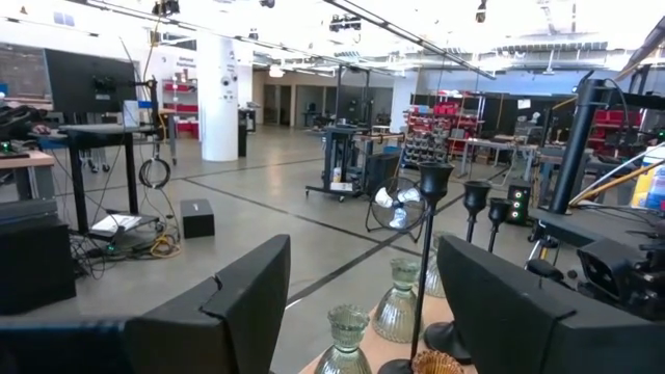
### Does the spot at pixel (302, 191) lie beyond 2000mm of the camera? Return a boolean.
True

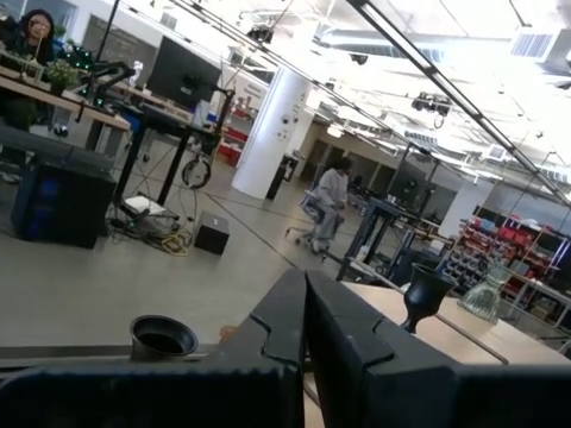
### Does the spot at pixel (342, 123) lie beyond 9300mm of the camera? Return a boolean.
False

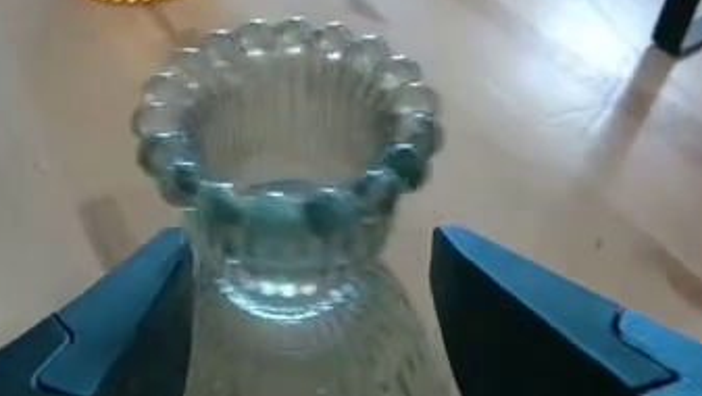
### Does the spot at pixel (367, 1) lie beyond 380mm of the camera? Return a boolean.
False

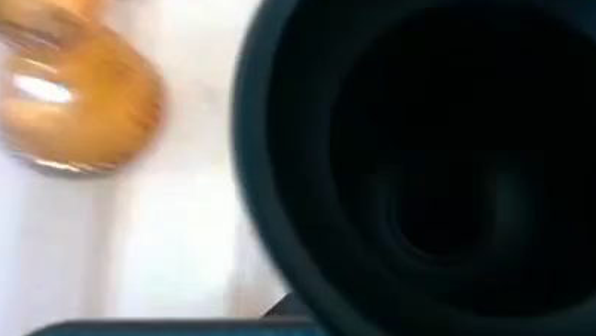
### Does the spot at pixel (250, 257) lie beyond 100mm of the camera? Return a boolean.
True

